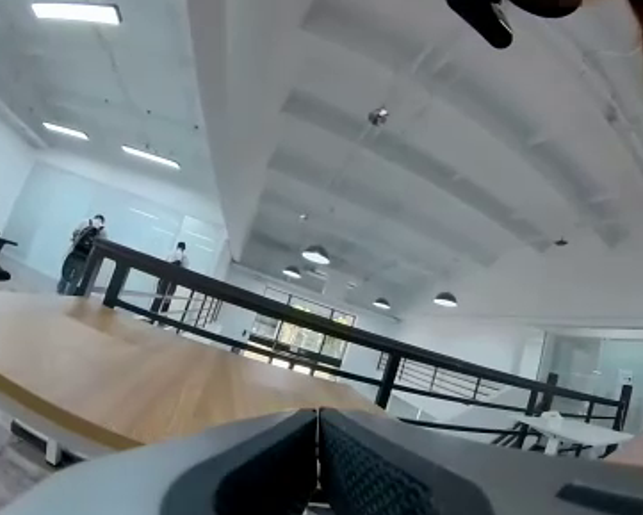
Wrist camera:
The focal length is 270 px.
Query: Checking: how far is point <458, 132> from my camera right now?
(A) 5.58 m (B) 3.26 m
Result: (B)
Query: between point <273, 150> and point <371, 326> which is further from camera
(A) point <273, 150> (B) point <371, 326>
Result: (B)
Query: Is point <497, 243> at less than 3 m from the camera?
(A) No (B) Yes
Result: (A)
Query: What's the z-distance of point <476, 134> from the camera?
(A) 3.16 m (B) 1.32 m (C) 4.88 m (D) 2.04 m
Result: (A)
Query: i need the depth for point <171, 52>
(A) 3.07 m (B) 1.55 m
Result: (A)
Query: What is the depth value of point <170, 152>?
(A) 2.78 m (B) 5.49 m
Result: (B)
